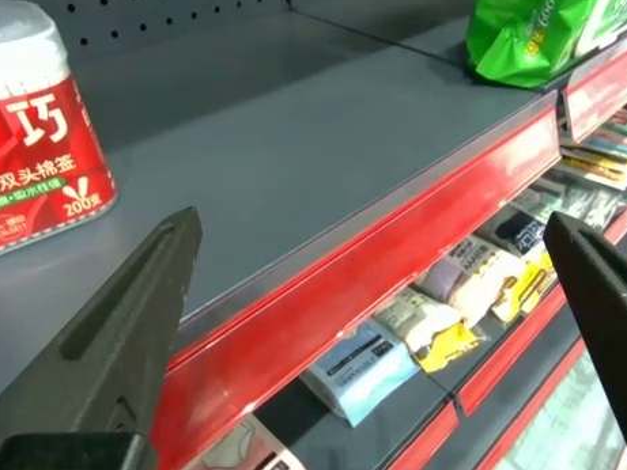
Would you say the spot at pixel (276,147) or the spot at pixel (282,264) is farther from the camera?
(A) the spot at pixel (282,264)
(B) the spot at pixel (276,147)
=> B
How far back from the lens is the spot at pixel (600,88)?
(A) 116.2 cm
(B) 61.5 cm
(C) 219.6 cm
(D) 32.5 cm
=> D
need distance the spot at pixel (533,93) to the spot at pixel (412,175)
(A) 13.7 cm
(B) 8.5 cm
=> A
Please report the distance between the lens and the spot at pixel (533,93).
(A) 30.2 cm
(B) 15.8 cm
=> A
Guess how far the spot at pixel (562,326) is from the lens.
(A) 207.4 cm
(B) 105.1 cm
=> B
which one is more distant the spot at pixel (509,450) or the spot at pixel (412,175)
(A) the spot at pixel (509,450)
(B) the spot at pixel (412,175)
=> A
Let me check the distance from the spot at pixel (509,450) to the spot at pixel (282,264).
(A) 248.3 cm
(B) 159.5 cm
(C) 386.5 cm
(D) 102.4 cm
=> D
